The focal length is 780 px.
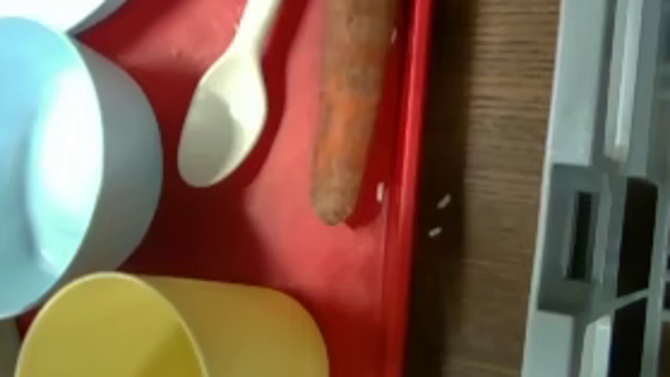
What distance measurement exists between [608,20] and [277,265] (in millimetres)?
178

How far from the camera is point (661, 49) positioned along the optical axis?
7.87 inches

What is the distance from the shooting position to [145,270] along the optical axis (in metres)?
0.333

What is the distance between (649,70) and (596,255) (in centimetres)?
4.5

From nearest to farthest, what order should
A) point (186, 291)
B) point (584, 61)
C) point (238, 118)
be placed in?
1. point (584, 61)
2. point (186, 291)
3. point (238, 118)

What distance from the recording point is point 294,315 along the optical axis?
0.274 metres

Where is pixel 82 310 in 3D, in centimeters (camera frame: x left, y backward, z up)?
(7.6, -24.4, -3.7)

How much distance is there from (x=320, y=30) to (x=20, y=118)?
0.497 ft

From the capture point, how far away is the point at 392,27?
0.266m

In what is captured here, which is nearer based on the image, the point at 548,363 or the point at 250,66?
the point at 548,363

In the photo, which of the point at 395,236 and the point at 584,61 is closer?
the point at 584,61

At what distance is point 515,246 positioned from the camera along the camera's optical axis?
0.257 meters

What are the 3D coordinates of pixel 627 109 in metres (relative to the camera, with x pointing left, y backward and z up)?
(-0.064, -0.166, 0.017)

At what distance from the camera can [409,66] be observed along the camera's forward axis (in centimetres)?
26.5

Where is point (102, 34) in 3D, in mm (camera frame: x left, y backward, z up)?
(104, -351, 69)

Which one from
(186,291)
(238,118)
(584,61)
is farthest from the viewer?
(238,118)

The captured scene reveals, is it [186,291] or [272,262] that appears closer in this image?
[186,291]

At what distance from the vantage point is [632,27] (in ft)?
0.530

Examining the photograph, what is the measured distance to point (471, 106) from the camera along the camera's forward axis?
266mm

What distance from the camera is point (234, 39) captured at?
30.3cm

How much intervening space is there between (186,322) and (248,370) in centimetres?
2.5

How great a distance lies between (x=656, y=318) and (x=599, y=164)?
8.9cm

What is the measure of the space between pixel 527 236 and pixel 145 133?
157mm
